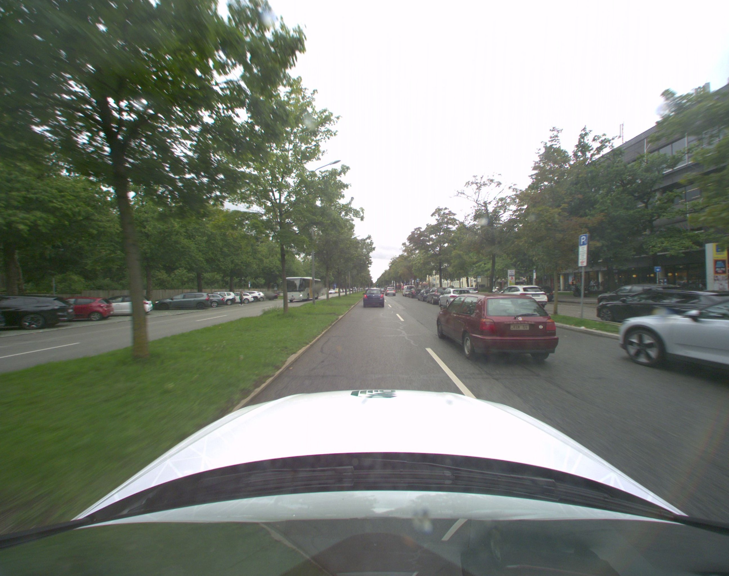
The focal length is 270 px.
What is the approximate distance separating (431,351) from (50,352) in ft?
34.8

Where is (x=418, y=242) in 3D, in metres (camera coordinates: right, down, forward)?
(5.65, -5.04, 31.62)

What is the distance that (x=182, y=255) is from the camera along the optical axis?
88.9 feet

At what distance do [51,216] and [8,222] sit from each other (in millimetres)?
1789

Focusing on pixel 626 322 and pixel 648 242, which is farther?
pixel 648 242

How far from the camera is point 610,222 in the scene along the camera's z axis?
2592cm

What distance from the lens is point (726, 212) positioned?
5.74 metres

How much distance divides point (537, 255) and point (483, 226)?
236 inches

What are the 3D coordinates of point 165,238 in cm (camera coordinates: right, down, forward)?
(-1908, -445, 2551)

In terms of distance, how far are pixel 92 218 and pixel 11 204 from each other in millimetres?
3393

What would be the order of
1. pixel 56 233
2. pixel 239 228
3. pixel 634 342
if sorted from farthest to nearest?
pixel 56 233 > pixel 239 228 > pixel 634 342

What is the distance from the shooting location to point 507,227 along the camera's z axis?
55.8 ft

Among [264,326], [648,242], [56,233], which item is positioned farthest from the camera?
[648,242]

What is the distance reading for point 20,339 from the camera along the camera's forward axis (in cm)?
1110

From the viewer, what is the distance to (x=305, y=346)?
682cm

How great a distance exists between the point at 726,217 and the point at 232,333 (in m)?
12.9

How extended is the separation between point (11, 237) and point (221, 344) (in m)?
19.0

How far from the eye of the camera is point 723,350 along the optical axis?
4171 mm

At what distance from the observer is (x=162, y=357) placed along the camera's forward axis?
502cm

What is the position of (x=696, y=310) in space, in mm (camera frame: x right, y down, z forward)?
(5556, 405, 4631)

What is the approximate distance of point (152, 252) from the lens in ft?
85.1

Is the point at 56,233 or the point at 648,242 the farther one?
the point at 648,242

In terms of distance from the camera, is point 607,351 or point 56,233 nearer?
point 607,351
